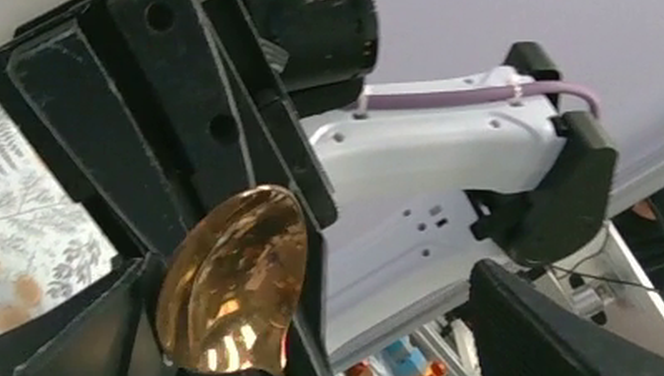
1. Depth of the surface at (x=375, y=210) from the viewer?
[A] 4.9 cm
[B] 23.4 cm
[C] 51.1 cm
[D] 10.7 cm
[C]
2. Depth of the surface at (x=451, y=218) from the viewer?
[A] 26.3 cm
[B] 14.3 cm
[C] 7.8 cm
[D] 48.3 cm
[D]
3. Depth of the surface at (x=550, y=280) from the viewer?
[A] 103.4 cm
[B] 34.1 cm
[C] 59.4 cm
[A]
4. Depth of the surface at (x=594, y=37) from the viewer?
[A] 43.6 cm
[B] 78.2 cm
[B]
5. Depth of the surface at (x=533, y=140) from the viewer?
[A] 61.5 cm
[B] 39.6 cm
[B]
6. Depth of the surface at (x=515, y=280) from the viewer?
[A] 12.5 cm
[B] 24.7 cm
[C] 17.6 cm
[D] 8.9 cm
[A]
